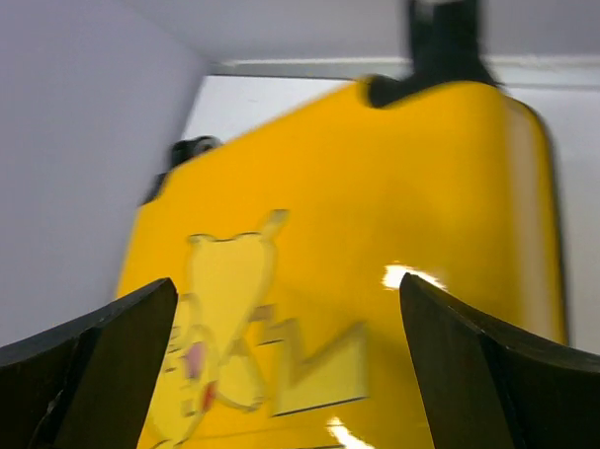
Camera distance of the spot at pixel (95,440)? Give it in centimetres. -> 9 centimetres, roughly.
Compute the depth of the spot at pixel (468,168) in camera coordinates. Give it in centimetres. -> It's about 19 centimetres away.
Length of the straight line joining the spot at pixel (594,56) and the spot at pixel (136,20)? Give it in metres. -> roughly 0.68 metres
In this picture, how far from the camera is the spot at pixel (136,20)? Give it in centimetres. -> The spot at pixel (136,20) sits about 69 centimetres away.
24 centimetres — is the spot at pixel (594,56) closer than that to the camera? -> No.
